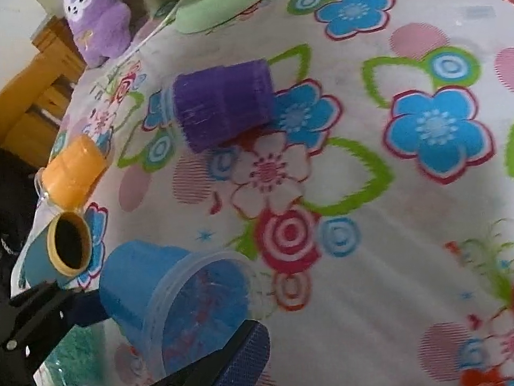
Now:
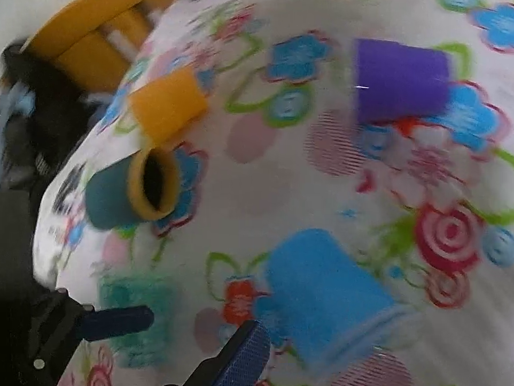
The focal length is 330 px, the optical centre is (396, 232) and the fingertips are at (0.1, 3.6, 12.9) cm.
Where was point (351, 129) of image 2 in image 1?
[203, 157]
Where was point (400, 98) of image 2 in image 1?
[226, 117]
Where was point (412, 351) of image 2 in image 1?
[271, 359]
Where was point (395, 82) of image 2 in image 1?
[218, 104]
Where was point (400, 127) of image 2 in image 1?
[242, 143]
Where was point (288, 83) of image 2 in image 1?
[159, 128]
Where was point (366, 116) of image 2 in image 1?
[209, 143]
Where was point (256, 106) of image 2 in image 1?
[137, 156]
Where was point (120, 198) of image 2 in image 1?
[47, 264]
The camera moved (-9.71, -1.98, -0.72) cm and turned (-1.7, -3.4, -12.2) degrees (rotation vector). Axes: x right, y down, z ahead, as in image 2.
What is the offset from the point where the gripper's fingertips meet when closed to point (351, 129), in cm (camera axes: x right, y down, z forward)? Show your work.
Same point in image 1: (203, 157)
Lens distortion: too large to triangulate
Depth: about 26.0 cm
Right of the camera: about -3.7 cm
Down from the camera: about -8.5 cm
Offset = (right, down, depth) - fingertips = (-3.7, -8.5, 26.0) - (0.1, 3.6, 12.9) = (-3.8, -12.1, 13.1) cm
Between the fingers? no
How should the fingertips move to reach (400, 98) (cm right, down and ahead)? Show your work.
Same point in image 1: (226, 117)
Lens distortion: too large to triangulate
Depth: about 21.8 cm
Right of the camera: about 0.3 cm
Down from the camera: about -9.4 cm
Offset = (right, down, depth) - fingertips = (0.3, -9.4, 21.8) - (0.1, 3.6, 12.9) = (0.2, -13.0, 8.9) cm
Between the fingers? no
